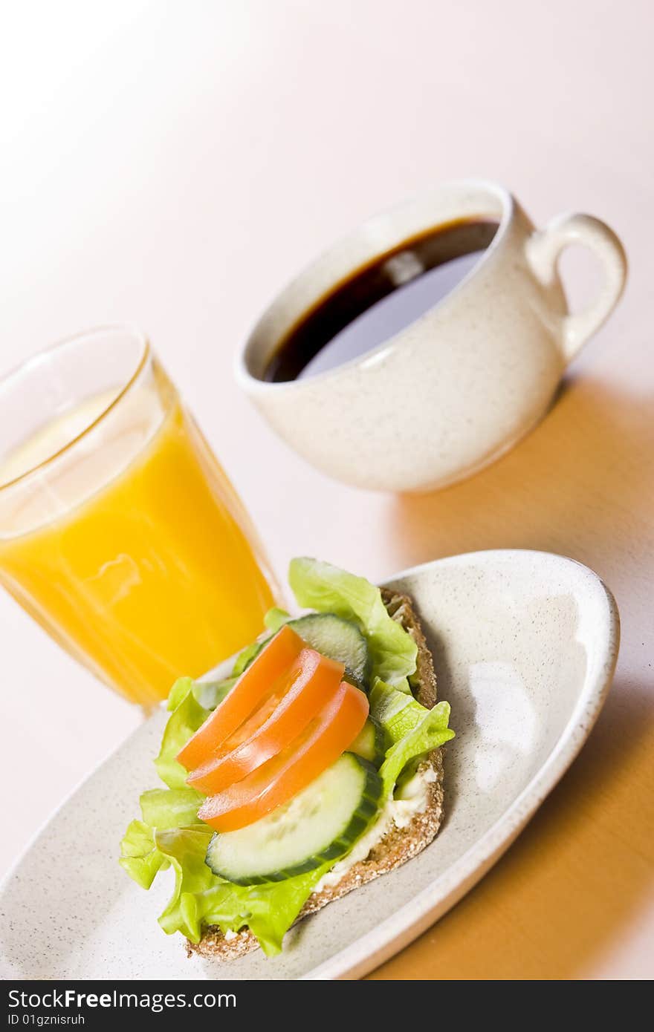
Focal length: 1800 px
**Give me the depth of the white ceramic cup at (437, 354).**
Looks like 57.1 centimetres.

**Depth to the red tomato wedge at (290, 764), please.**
Approximately 46.9 centimetres.

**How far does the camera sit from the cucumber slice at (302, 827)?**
Around 46.6 centimetres.

